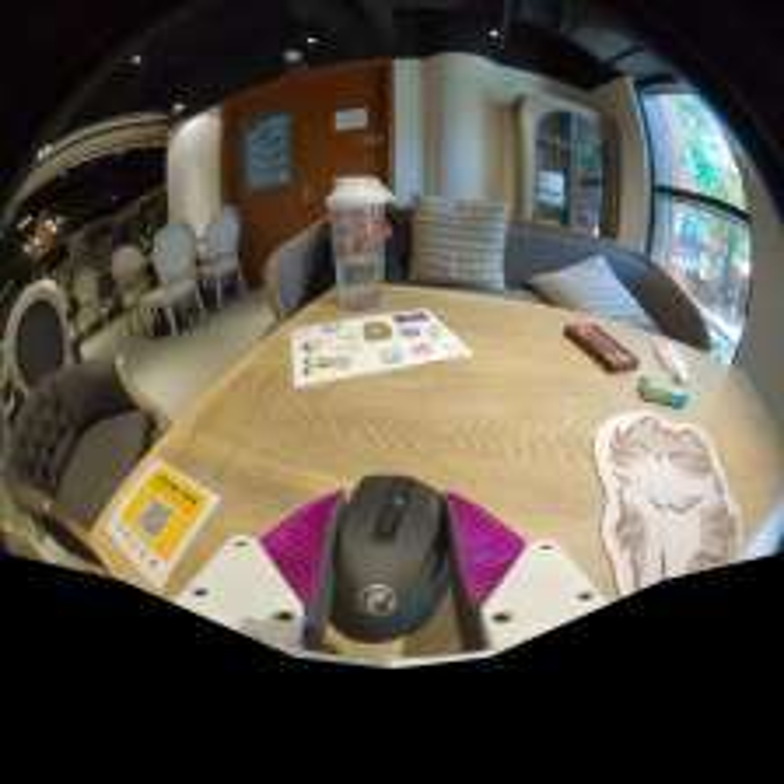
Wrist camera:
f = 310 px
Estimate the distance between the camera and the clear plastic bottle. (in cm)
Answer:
38.4cm
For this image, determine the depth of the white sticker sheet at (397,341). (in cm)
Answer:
40.8cm
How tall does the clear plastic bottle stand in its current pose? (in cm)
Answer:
20.8cm
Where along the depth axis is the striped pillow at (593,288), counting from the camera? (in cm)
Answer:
102.4cm
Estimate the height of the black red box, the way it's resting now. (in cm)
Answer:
1.5cm
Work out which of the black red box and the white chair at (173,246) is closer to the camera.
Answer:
the black red box
